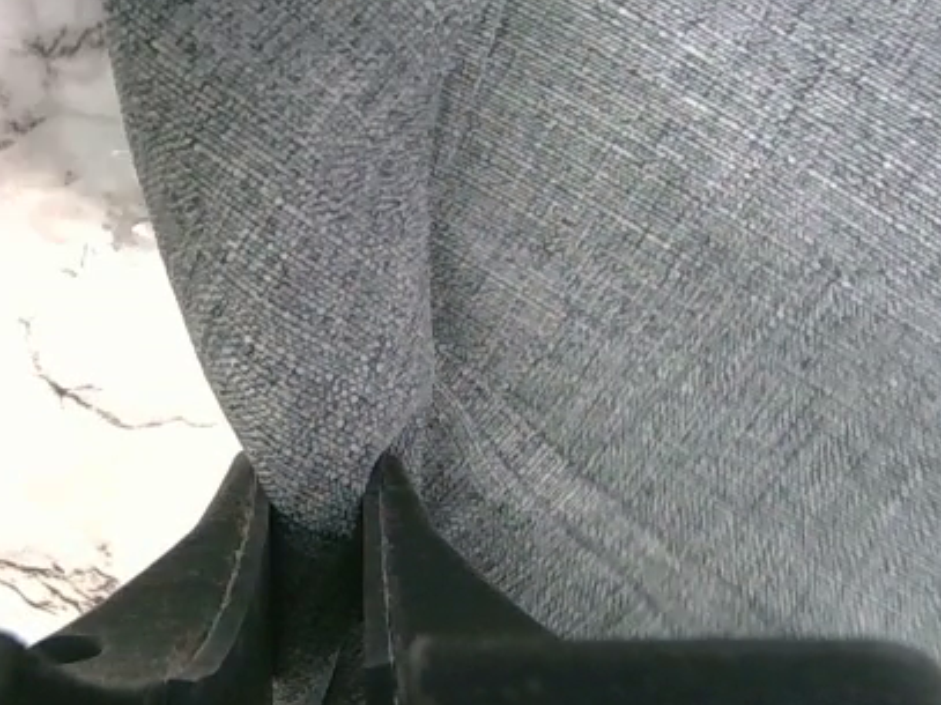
my fingertips and the cloth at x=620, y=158, less than 4 cm apart? Answer: no
